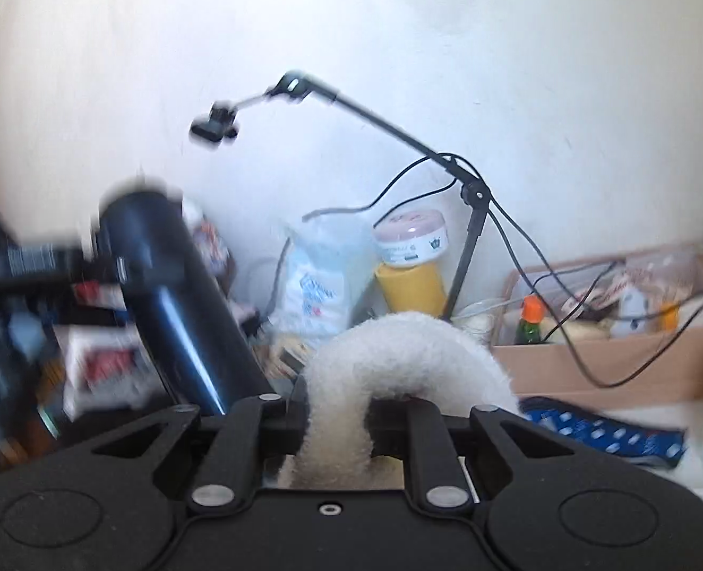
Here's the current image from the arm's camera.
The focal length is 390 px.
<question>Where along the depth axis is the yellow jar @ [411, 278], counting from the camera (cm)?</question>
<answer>Roughly 50.1 centimetres from the viewpoint.</answer>
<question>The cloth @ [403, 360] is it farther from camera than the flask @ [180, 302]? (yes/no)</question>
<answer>No.</answer>
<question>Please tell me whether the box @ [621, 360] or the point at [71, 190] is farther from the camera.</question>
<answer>The point at [71, 190] is the farther one.</answer>
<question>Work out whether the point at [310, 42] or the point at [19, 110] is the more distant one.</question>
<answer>The point at [19, 110].</answer>
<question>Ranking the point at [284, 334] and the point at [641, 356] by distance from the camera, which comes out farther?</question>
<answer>Looks like the point at [284, 334].</answer>
